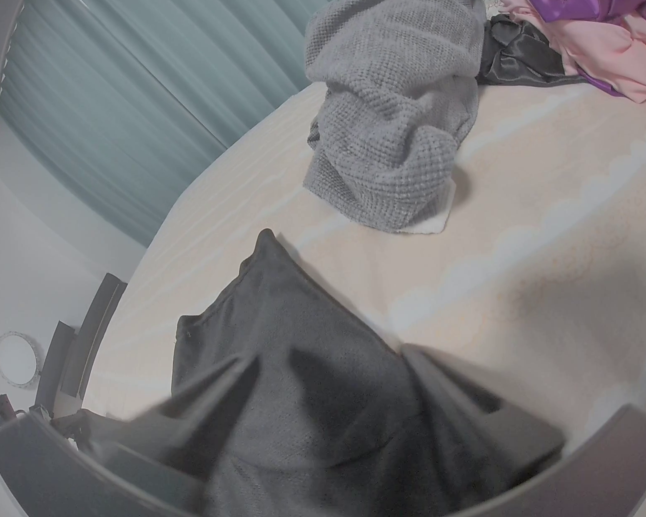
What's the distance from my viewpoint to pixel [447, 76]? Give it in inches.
4.1in
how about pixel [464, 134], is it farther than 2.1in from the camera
Yes
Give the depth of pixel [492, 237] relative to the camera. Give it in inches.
3.3in
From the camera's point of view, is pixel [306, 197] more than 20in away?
No
